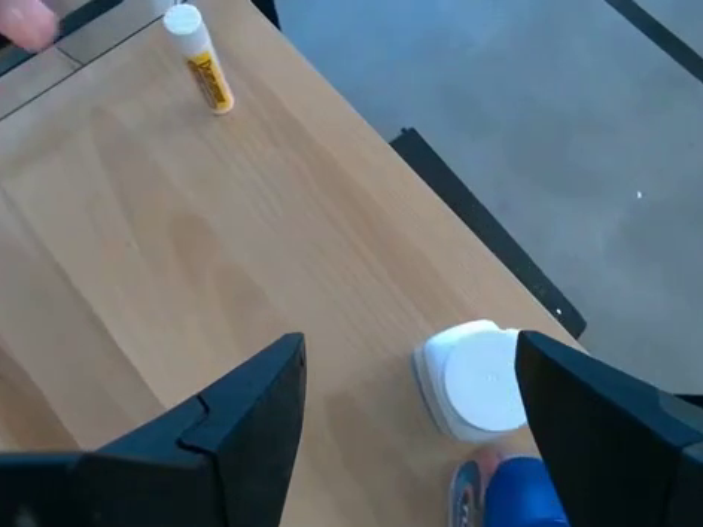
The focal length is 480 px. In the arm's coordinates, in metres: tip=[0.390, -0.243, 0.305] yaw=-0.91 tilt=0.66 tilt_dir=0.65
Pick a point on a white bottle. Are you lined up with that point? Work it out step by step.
White bottle: at (463, 362)
Where the gripper would land, going straight down: (390, 390)
Gap right in the image ~ 0.025 m
Gap up in the image ~ 0.006 m
Image right, in the arm's axes = (cos(yaw), sin(yaw)) = (cos(-0.91), sin(-0.91)) = (0.614, -0.790)
Image up, in the arm's axes = (-sin(yaw), cos(yaw)) = (0.790, 0.614)
Move = gap right * image right + gap up * image up = 0.025 * (0.614, -0.790) + 0.006 * (0.790, 0.614) = (0.020, -0.016) m
New position = tip + move = (0.390, -0.243) + (0.020, -0.016) = (0.410, -0.259) m
Distance to move = sqrt(0.020**2 + (-0.016)**2) = 0.026 m
Lined up (within 0.02 m)? 0.026 >= 0.02, so no
